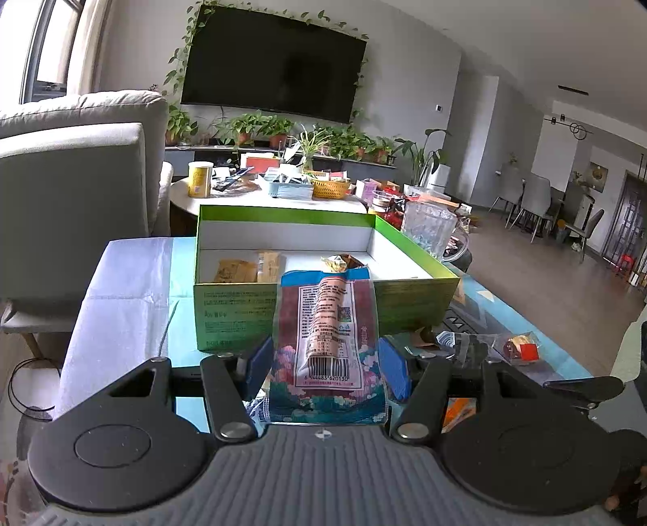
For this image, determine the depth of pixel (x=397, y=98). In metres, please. That's 2.800 metres.
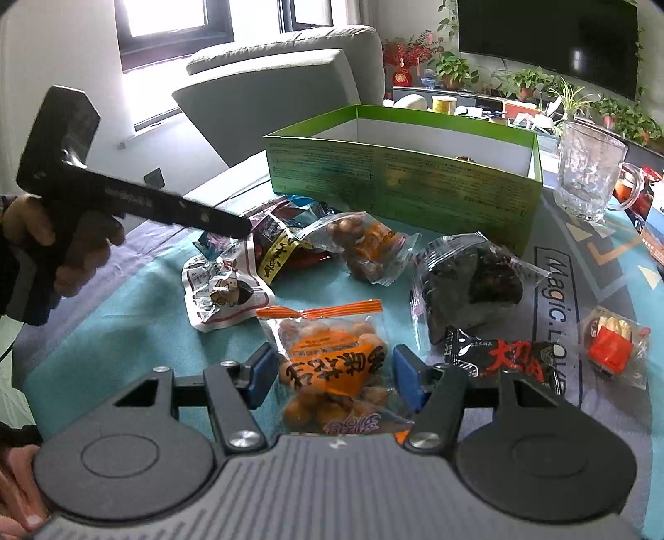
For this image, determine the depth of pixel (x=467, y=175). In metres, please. That's 0.213 metres.
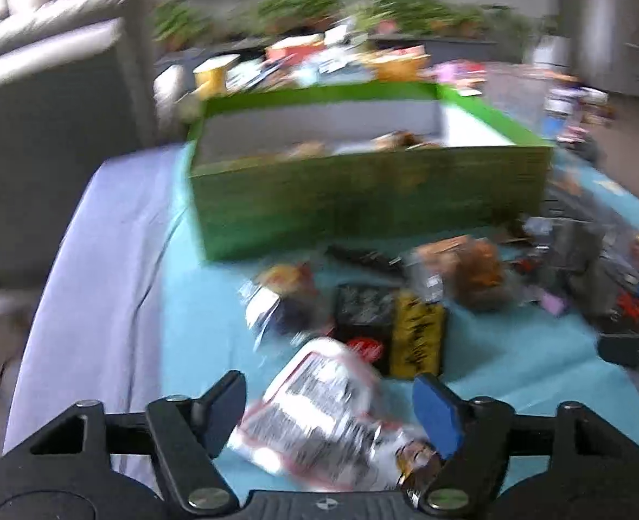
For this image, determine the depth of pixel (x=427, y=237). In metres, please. That's 0.295 metres.
